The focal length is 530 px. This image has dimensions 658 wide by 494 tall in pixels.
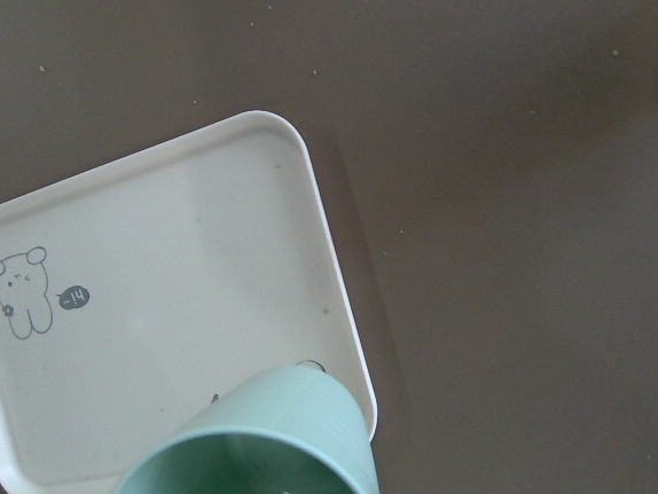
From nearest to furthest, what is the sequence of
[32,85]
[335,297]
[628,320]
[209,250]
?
[628,320] → [335,297] → [209,250] → [32,85]

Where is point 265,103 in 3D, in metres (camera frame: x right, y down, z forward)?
(-0.040, -0.090, 0.333)

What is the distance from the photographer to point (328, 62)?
12.56 inches

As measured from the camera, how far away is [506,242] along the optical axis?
29.5 centimetres

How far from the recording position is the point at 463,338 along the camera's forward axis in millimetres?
305

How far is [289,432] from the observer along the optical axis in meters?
0.16

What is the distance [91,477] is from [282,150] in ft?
0.91

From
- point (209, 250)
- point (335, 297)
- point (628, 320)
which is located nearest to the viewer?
point (628, 320)

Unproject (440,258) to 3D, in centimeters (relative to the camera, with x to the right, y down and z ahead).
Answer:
(6.5, 0.7, 30.7)

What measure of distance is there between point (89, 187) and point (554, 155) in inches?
11.94

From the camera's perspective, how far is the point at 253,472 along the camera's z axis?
0.21 m

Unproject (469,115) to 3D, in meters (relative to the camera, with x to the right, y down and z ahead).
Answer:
(0.079, -0.074, 0.296)

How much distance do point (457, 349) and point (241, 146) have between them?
0.598 feet

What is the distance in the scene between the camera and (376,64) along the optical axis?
1.018 ft

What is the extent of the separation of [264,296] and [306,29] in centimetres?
16.8

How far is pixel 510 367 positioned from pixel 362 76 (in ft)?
0.62

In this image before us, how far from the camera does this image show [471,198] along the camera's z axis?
0.30 m

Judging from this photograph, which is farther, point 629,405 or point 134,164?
point 134,164

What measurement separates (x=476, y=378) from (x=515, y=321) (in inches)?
1.58

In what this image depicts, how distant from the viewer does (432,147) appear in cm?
30.4

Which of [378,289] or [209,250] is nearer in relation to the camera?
[378,289]

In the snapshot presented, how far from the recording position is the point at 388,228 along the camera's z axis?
0.32 metres
